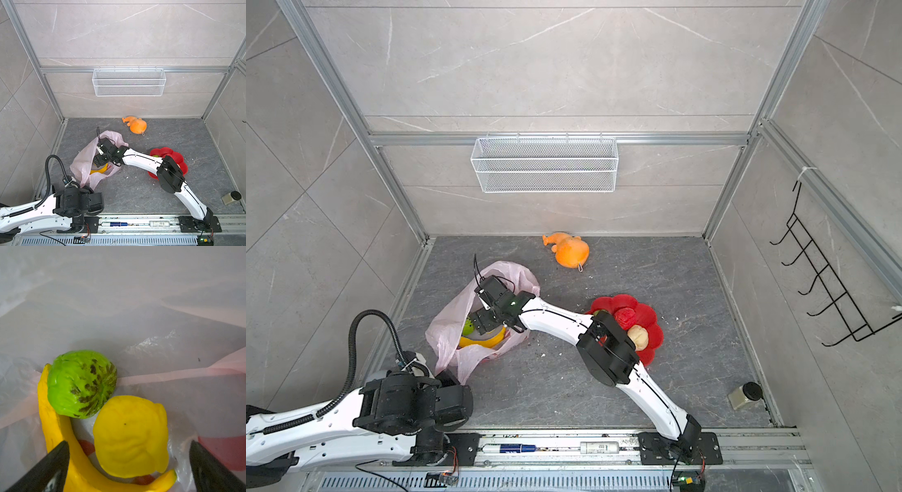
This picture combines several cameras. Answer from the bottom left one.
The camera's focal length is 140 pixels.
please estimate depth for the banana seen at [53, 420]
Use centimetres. About 15.3cm
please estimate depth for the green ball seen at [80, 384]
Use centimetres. About 12.6cm
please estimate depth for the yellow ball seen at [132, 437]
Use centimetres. About 11.9cm
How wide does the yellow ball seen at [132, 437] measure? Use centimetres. About 6.7cm
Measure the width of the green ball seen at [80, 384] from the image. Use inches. About 2.7in
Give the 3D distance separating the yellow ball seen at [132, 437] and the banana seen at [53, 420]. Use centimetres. About 9.4cm
